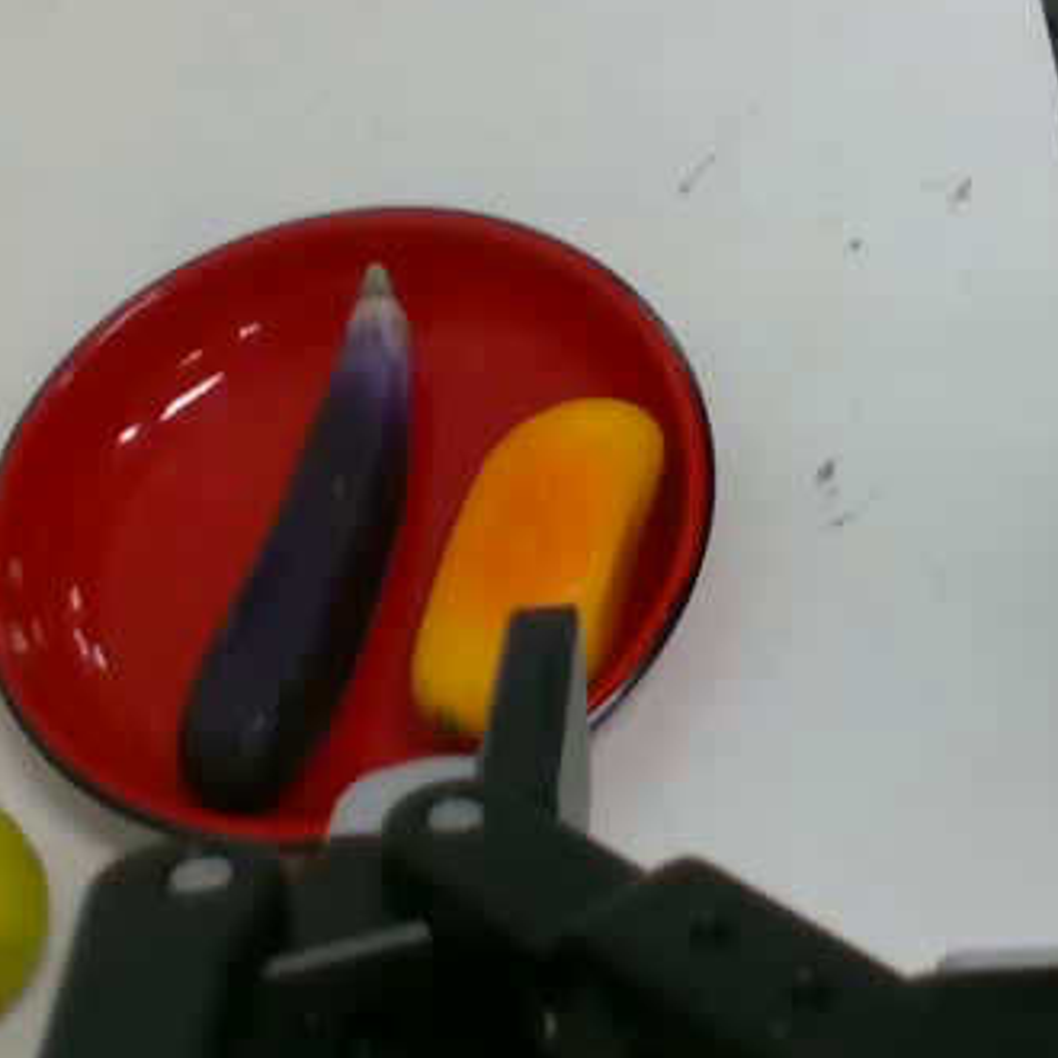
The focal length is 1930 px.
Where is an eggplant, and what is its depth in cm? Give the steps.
Position in the image: (280, 662)
Edges: (274, 528), (384, 575)
Size in pixels = √((384 − 274)² + (575 − 528)²) = 120 px
Actual size ≈ 3.8 cm
Distance = focal length × actual size / size in pixels = 1930 × 3.8 / 120 = 61.1 cm
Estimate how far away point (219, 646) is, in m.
0.602
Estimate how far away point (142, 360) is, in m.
0.685
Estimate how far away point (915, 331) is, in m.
0.690
